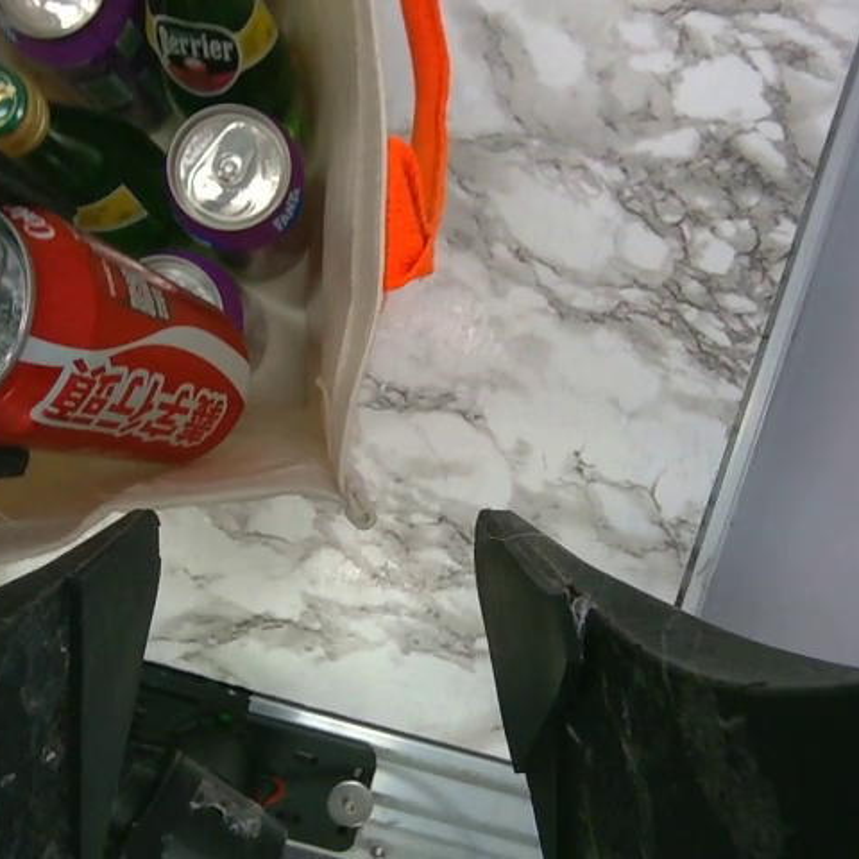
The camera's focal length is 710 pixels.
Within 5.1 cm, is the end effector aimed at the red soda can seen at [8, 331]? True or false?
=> false
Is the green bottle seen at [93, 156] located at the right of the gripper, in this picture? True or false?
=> false
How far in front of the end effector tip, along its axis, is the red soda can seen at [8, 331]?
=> roughly 4.3 cm
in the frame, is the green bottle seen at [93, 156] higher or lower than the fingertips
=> higher
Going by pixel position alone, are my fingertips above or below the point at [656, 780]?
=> above
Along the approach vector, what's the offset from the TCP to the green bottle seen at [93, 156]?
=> roughly 19.7 cm
